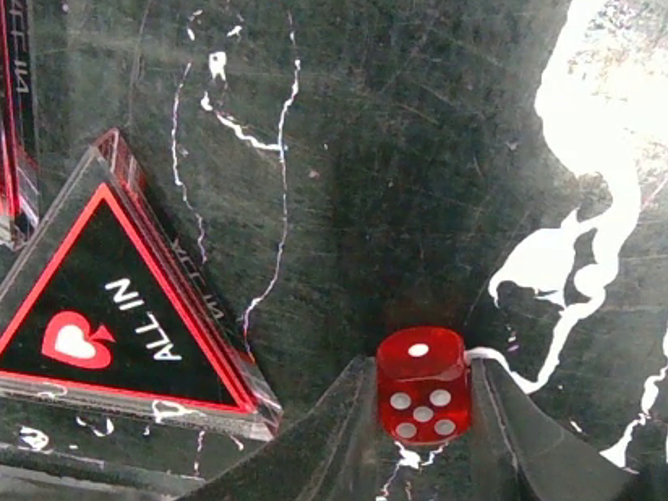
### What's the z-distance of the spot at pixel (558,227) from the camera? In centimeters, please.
Approximately 13.0 cm.

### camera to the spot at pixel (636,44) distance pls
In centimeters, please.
Looks like 11.2 cm.

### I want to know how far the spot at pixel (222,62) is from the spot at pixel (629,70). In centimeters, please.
approx 6.9 cm

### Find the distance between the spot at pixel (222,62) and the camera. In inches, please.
Roughly 4.9 in from the viewpoint.

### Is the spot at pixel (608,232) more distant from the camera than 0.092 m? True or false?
true

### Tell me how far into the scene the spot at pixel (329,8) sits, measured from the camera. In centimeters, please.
It's roughly 11.8 cm from the lens.

